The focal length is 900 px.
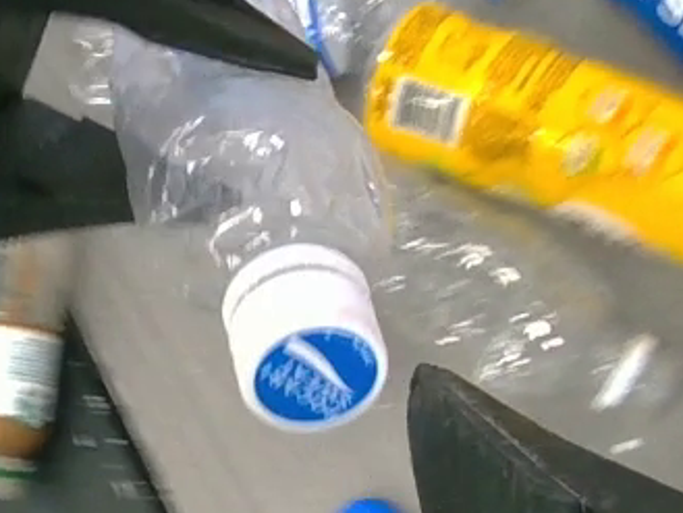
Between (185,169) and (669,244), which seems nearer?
(185,169)

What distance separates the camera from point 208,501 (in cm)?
43.6

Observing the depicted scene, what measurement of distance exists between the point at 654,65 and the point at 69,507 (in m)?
0.354

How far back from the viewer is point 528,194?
376 millimetres

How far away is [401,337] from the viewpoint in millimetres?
414

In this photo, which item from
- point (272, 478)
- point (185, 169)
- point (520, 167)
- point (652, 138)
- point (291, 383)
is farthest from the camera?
point (272, 478)

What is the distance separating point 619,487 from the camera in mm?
97

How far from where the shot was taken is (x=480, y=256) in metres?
0.370

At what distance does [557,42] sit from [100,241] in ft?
0.853

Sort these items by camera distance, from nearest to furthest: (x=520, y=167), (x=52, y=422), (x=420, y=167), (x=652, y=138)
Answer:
1. (x=652, y=138)
2. (x=520, y=167)
3. (x=420, y=167)
4. (x=52, y=422)

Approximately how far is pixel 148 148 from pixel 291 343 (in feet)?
0.277

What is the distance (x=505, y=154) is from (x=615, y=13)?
0.324 feet

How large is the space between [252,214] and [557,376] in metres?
0.201

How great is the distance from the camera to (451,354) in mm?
390

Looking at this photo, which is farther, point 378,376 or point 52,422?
point 52,422

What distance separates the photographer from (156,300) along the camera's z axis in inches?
18.78

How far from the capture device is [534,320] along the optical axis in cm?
36.2

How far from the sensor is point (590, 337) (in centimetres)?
36.1

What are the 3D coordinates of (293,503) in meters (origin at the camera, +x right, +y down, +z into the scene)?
(-0.023, 0.116, 0.419)

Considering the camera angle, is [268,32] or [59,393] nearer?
[268,32]

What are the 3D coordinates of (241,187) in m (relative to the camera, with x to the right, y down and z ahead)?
(-0.023, -0.016, 0.204)

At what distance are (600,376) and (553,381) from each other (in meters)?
0.017

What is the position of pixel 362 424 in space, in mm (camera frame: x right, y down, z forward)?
(8, 77, 417)
